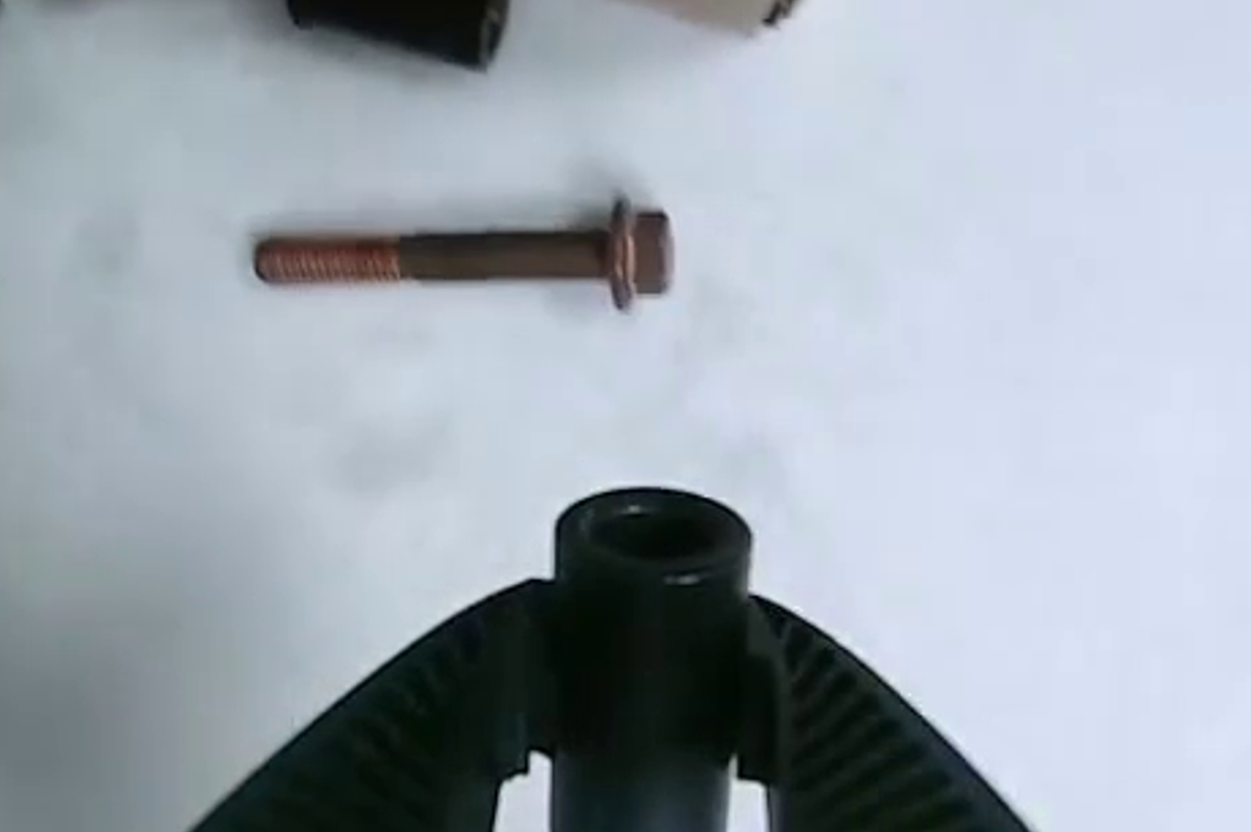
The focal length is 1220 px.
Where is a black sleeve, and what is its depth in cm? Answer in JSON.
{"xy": [645, 716], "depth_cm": 12.6}
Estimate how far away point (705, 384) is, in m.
0.231
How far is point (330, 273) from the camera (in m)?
0.219
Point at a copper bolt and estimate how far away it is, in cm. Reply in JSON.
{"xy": [458, 256], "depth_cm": 21.6}
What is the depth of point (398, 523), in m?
0.238
